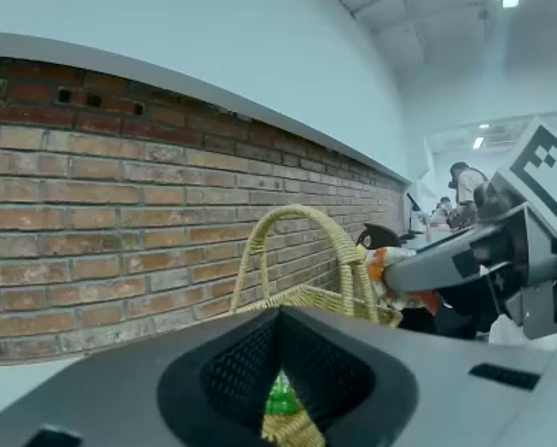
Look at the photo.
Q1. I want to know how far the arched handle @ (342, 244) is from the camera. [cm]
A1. 16.1 cm

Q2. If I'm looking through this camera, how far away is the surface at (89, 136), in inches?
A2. 15.3 in

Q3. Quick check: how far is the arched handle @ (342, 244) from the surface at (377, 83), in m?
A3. 2.191 m

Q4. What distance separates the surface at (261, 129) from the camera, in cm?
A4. 79.7 cm

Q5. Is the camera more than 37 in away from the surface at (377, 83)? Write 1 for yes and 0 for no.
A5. 1

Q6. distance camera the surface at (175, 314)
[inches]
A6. 22.2 in

